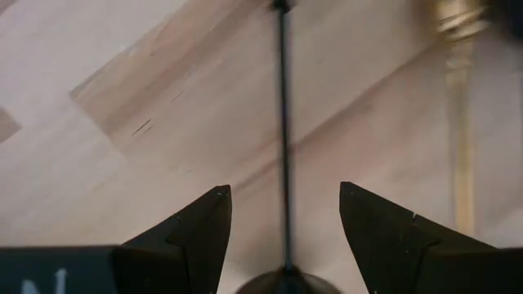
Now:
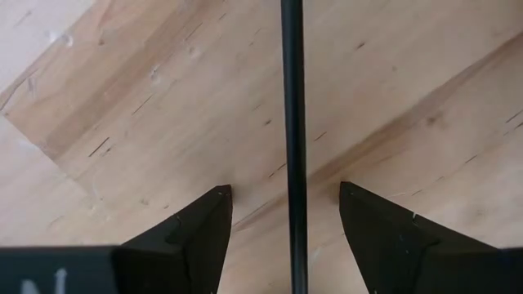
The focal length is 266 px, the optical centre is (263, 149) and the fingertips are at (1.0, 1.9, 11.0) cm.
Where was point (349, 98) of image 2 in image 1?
[313, 95]
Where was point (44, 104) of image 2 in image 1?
[106, 95]
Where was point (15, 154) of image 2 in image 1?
[78, 130]
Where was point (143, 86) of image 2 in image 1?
[178, 84]
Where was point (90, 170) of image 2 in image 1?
[133, 143]
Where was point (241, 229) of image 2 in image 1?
[242, 187]
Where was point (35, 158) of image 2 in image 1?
[92, 134]
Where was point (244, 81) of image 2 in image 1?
[248, 81]
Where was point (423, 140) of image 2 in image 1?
[360, 125]
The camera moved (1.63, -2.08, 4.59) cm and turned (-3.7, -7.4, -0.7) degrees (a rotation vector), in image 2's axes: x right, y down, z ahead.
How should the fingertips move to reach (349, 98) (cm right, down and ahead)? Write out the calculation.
In image 1: (313, 95)
Lens distortion: small
Corrected for the turn = (313, 95) rotated by (3.7, 7.4, 0.7) degrees = (352, 76)
Shift in y = 76 - 98 = -22 px
Pixels from centre = 76 - 149 = -73 px
Depth = (focal length * move down - pixels from centre * move ahead) / shift = (266 * (-2.08) - (-73) * 4.59) / (-22) = (-553.28 - (-335.07)) / (-22) = -218.21 / (-22) = 9.9 cm
Right of the camera = (x - centre x) * depth / focal length = (349 - 263) * 9.9 / 266 = 3.2 cm
Down from the camera = (y - centre y) * depth / focal length = (98 - 149) * 9.9 / 266 = -1.9 cm
From the fingertips = (right, down, depth) - fingertips = (3.2, -1.9, 9.9) - (1.0, 1.9, 11.0) = (2.2, -3.8, -1.1) cm
Would the fingertips close on that exact spot? no
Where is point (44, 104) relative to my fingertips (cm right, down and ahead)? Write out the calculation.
In image 1: (106, 95)
Lens distortion: small
Corrected for the turn = (106, 95) rotated by (3.7, 7.4, 0.7) degrees = (148, 79)
Shift in x = 148 - 44 = 104 px
Pixels from centre = 148 - 263 = -115 px
Depth = (focal length * move right - pixels from centre * move ahead) / shift = (266 * 1.63 - (-115) * 4.59) / 104 = (433.58 - (-527.85)) / 104 = 961.43 / 104 = 9.2 cm
Right of the camera ≈ -7.8 cm
Down from the camera ≈ -1.6 cm
From the fingertips = (right, down, depth) - fingertips = (-7.8, -1.6, 9.2) - (1.0, 1.9, 11.0) = (-8.8, -3.5, -1.8) cm
Would the fingertips close on that exact spot? no
